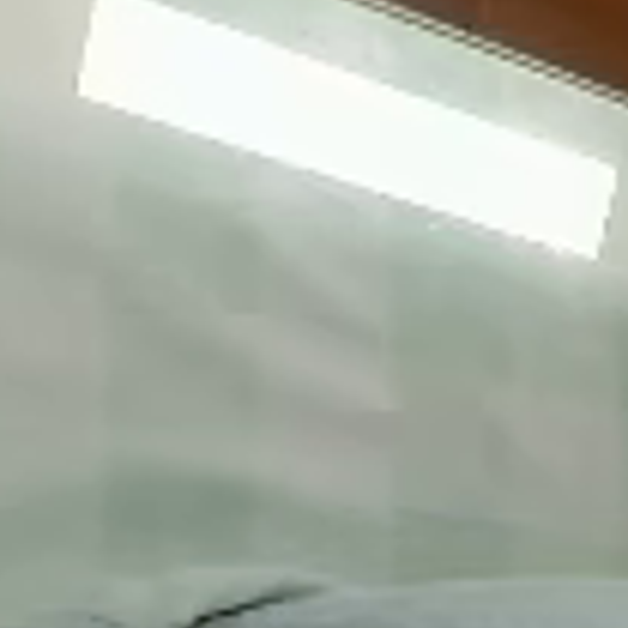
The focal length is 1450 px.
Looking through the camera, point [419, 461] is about 35.5 cm away.
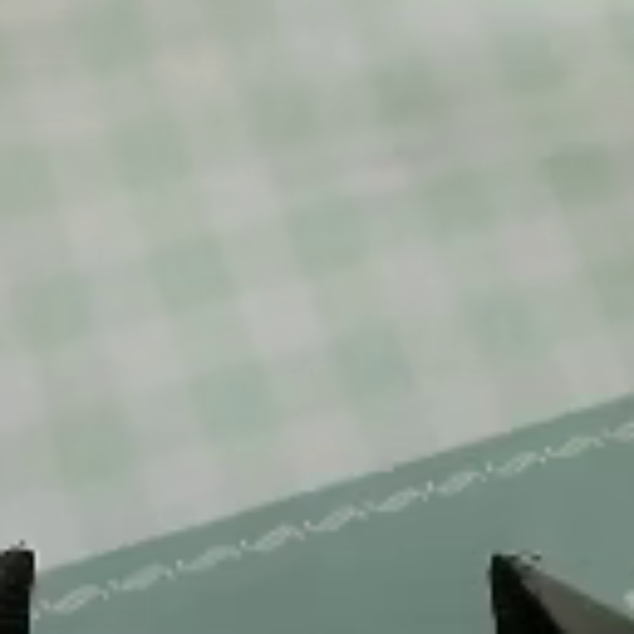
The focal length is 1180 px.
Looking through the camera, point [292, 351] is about 62.6 cm away.
